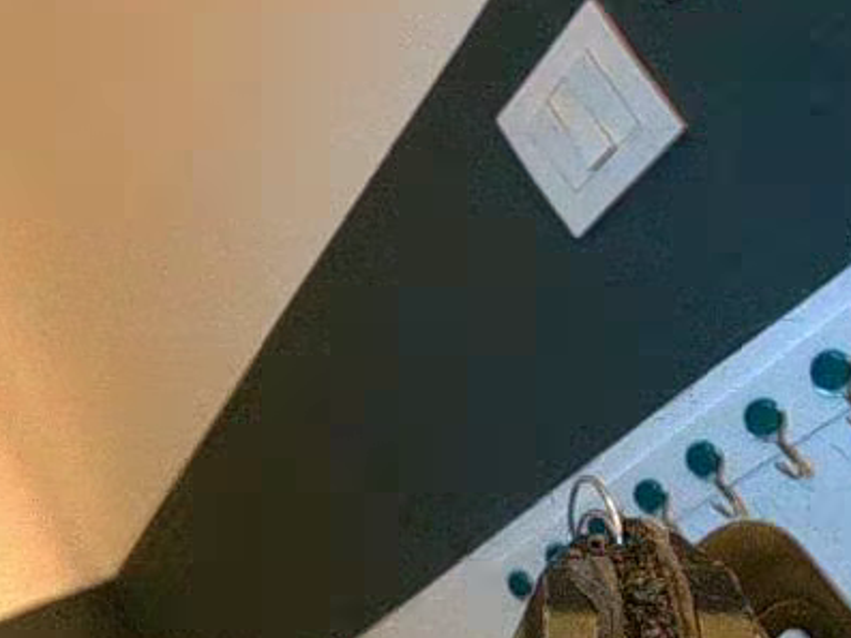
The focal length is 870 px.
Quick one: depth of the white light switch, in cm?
39.9 cm

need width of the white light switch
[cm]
7.5 cm

